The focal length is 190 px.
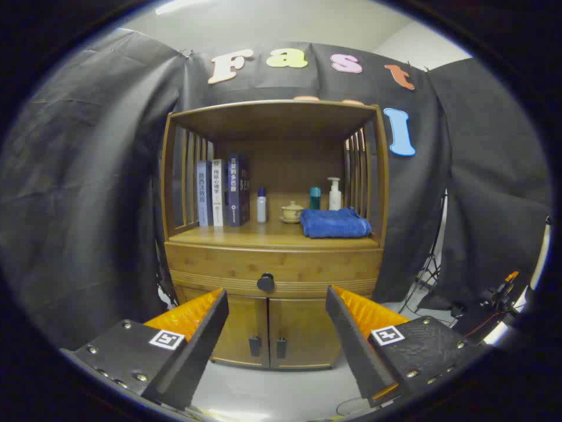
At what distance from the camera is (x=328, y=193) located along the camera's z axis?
2.445 ft

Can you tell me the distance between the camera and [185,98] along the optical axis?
78.9 cm

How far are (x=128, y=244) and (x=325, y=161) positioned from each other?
3.064 ft

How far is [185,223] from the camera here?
53.3cm

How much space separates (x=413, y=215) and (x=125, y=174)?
1.35 metres

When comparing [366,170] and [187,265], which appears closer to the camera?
[187,265]

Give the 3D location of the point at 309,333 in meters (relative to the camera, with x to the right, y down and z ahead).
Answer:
(0.085, 0.409, 0.447)

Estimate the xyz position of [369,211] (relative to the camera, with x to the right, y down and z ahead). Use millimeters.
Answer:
(246, -1, 497)

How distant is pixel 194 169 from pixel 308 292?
55.1 cm

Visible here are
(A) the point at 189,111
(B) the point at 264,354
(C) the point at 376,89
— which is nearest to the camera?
(A) the point at 189,111

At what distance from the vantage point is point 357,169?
570 mm

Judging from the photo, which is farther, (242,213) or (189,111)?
(242,213)

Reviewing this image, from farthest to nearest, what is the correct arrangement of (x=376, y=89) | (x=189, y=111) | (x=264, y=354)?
(x=376, y=89), (x=264, y=354), (x=189, y=111)

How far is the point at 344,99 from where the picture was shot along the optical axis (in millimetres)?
743

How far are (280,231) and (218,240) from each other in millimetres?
181

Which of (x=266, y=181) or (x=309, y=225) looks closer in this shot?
(x=309, y=225)

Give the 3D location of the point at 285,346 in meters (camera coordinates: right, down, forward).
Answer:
(0.018, 0.484, 0.454)

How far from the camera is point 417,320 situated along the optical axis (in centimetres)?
6.4

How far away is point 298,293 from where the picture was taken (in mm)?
423

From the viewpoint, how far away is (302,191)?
0.75 meters

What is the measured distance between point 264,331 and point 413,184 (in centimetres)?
95.7

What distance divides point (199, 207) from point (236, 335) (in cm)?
49.9

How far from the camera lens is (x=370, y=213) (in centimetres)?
49.9
